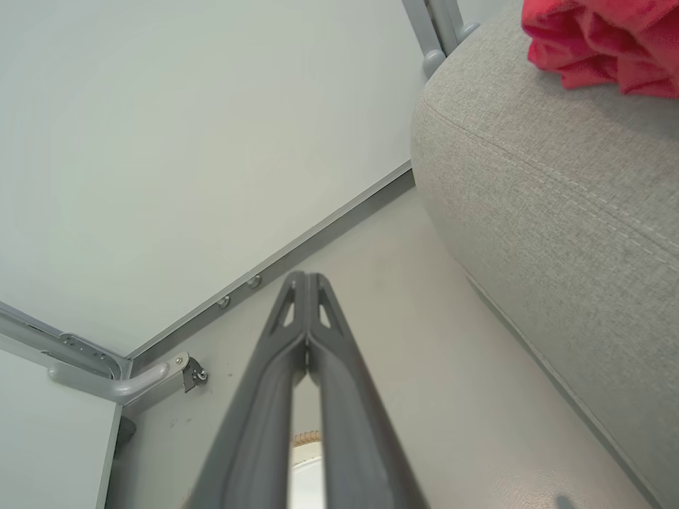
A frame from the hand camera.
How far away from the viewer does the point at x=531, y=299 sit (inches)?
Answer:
11.0 in
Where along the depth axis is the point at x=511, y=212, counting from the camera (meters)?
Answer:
0.260 m
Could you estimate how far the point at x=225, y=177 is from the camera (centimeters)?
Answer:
63.2 cm
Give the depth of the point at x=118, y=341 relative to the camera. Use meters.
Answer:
0.799 m
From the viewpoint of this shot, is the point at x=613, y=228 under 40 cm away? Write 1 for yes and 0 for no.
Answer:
1
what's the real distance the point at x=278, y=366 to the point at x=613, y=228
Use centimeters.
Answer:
20.3 cm
